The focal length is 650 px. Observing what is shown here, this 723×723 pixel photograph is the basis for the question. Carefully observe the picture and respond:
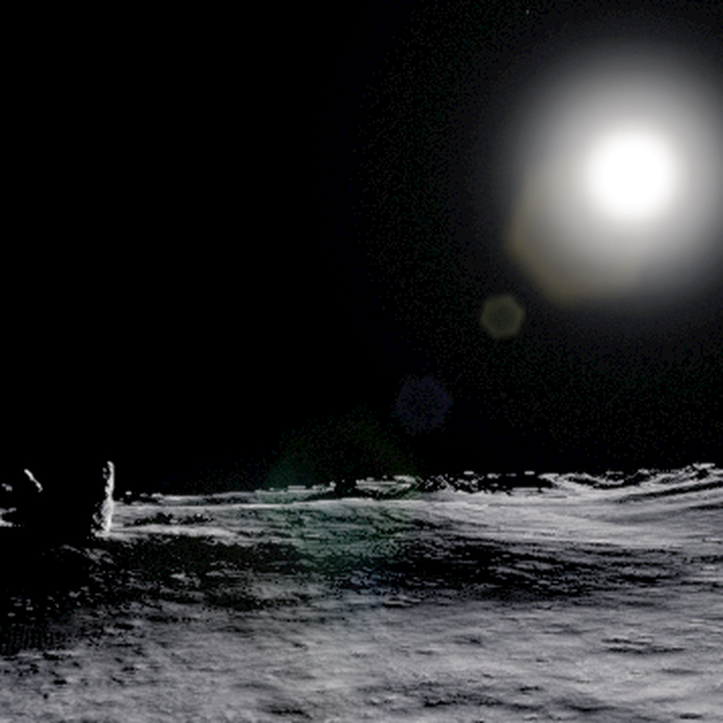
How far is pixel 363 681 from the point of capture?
10911 millimetres

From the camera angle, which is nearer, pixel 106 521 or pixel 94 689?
pixel 94 689

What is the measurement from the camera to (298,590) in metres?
18.7

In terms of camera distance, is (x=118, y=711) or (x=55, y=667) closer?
(x=118, y=711)

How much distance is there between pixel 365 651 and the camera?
41.6ft

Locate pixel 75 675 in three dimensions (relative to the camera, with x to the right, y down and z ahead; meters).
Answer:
(-5.28, 6.11, 13.59)

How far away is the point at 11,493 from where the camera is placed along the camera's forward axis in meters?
61.6

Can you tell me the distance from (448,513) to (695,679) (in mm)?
21458

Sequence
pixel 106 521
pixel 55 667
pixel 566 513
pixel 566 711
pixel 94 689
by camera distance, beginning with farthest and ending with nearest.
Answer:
pixel 566 513
pixel 106 521
pixel 55 667
pixel 94 689
pixel 566 711

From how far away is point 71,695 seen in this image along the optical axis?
1230 cm

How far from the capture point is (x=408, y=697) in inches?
389

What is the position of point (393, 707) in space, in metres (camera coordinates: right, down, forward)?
(0.56, 5.13, 9.54)

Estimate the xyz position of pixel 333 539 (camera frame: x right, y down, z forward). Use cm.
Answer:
(-81, 687, 2496)

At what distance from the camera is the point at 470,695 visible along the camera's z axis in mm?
9574

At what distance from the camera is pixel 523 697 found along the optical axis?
9196 millimetres

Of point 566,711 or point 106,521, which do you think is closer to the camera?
point 566,711

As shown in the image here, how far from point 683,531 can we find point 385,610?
535 inches

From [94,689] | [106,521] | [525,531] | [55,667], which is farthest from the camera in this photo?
[106,521]

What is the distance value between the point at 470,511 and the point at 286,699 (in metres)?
21.6

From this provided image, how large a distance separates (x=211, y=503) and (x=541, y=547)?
3586 cm

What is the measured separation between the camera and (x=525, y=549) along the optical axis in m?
20.6

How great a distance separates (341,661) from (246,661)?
202 centimetres

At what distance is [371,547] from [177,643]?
29.2 feet
